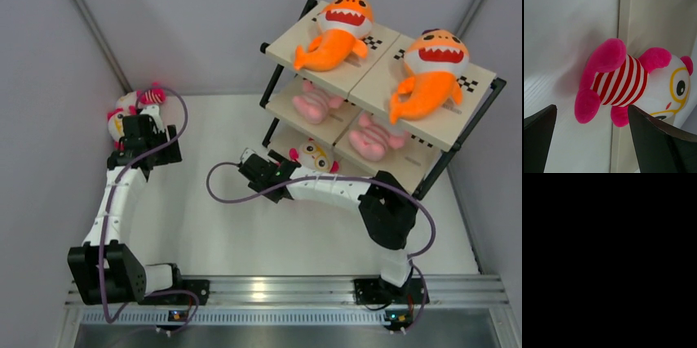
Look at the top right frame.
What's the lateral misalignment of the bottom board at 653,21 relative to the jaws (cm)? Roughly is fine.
I'd say 10 cm to the right.
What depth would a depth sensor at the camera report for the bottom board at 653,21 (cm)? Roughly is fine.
I'd say 24 cm.
